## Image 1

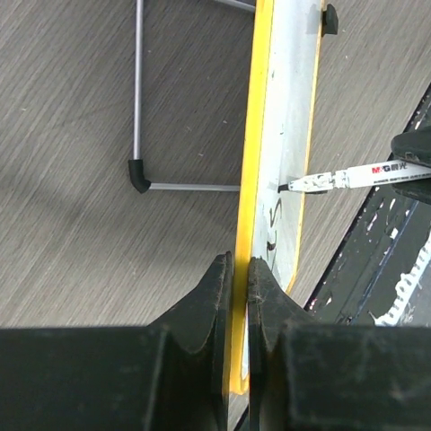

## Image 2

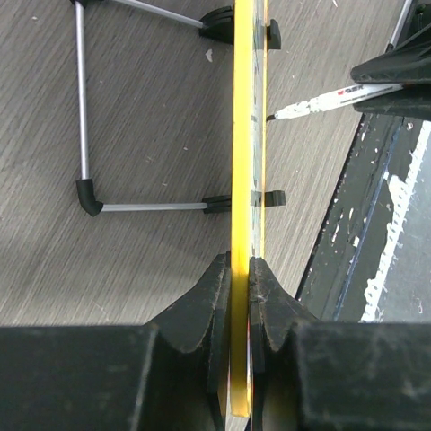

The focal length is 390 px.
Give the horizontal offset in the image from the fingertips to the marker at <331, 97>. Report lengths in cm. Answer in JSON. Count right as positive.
{"right_cm": 5.5}
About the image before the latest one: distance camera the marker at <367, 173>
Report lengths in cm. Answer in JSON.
{"estimate_cm": 17.7}
